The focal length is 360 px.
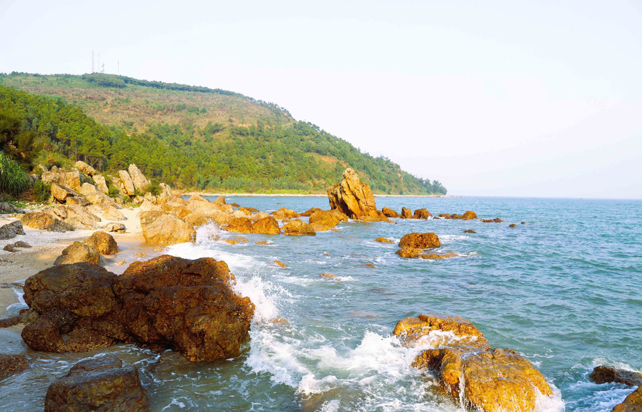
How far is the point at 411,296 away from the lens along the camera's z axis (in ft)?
43.8

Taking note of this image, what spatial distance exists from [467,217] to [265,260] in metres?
42.3

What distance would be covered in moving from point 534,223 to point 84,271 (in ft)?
172

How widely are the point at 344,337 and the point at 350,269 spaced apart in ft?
27.2

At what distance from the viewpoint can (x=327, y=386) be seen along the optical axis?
6.93 meters

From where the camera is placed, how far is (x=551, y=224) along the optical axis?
47.2m

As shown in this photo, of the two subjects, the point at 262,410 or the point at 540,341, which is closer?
the point at 262,410

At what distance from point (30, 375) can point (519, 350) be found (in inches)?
404

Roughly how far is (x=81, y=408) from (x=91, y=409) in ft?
0.43

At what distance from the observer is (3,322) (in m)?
7.85

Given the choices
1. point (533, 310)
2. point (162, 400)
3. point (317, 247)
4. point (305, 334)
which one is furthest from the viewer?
point (317, 247)

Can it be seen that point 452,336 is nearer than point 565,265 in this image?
Yes

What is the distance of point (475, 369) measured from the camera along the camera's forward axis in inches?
267

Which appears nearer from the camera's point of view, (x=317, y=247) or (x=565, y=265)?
(x=565, y=265)

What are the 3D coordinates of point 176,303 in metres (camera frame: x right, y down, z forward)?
(-3.14, 2.12, 7.91)

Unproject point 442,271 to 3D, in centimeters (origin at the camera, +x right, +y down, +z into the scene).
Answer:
(595, 323, 1780)

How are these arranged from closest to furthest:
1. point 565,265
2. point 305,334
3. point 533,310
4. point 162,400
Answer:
point 162,400 < point 305,334 < point 533,310 < point 565,265

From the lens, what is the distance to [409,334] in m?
9.09

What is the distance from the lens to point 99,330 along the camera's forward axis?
7883mm

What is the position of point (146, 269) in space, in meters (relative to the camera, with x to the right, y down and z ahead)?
(-4.43, 1.60, 9.20)

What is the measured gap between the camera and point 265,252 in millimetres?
21375

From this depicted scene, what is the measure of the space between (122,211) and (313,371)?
3000cm

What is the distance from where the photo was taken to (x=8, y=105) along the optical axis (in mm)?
52125
